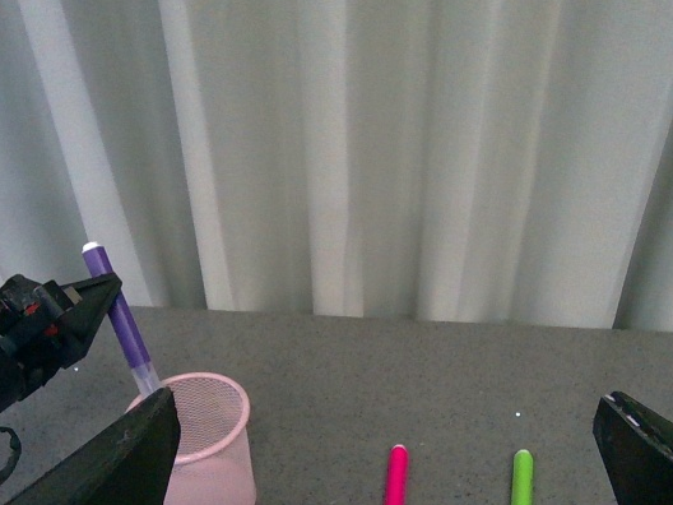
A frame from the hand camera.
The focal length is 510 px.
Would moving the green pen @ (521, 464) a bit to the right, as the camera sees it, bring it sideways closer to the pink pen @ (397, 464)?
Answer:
no
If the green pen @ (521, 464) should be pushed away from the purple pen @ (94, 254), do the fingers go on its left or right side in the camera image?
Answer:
left
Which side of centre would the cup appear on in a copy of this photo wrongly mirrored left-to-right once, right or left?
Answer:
right
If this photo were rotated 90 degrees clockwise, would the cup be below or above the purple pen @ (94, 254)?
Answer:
below
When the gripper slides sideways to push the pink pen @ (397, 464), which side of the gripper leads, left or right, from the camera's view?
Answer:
right
